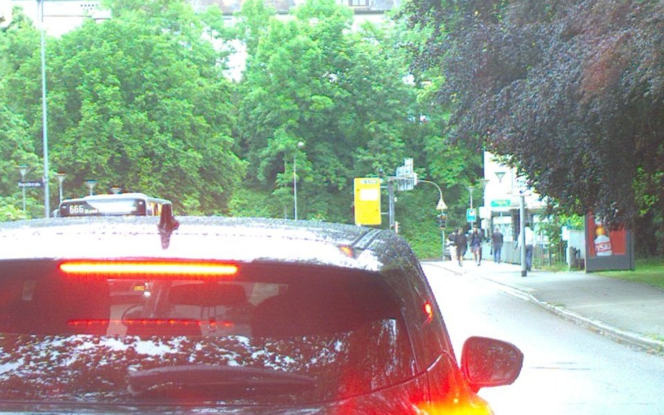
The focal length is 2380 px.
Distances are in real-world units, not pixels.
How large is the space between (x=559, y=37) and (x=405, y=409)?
2123 inches

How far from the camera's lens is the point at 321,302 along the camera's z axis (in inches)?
207

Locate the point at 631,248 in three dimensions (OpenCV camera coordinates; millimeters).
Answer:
(9347, 1276, 74289)

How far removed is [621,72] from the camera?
5054 centimetres

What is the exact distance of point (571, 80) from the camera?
54539 millimetres

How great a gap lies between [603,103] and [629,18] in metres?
4.19

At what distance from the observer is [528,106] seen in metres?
66.2

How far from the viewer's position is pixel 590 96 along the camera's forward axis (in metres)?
54.8

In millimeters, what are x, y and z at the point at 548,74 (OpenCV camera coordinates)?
(5724, -3483, 63125)

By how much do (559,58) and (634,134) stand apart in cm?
317

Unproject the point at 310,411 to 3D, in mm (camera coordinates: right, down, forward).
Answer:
(-48, 453, 5301)

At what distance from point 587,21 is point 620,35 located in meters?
1.35

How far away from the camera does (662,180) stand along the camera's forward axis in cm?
7035

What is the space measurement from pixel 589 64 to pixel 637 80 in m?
4.04

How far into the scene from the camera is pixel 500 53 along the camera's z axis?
58642 millimetres

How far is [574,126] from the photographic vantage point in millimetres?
55409

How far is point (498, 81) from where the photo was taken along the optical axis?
5925 centimetres

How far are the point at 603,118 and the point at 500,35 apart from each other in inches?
127
